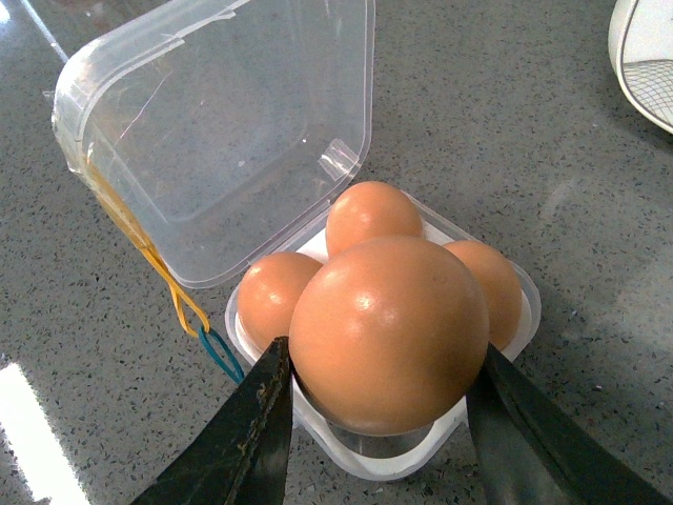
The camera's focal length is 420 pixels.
Estimate the camera's range to the point at (x=432, y=19). -> 33.8 centimeters
What's the depth of the point at (x=64, y=475) in this frame? -> 17.7 centimeters
Need depth of the point at (x=584, y=361) from the camera. -> 17.6 centimeters
Quick check: how far is the point at (x=624, y=181) from the point at (x=207, y=82)? -> 21.7 centimeters
